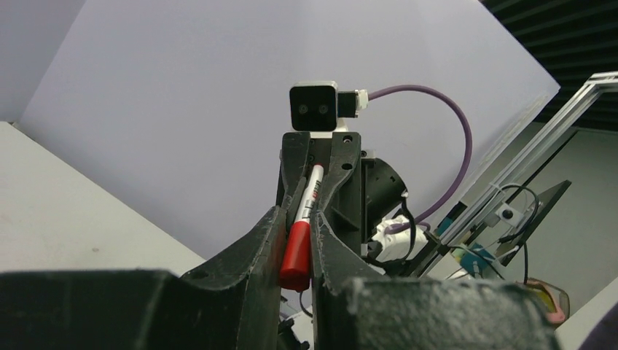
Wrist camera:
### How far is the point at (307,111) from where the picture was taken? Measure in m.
around 0.282 metres

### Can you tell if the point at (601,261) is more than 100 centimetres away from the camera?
yes

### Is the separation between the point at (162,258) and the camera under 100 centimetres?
yes

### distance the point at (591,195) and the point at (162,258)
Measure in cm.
around 358.4 centimetres

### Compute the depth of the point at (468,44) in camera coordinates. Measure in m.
around 0.758 metres

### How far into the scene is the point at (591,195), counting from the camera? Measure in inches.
around 110.9 inches

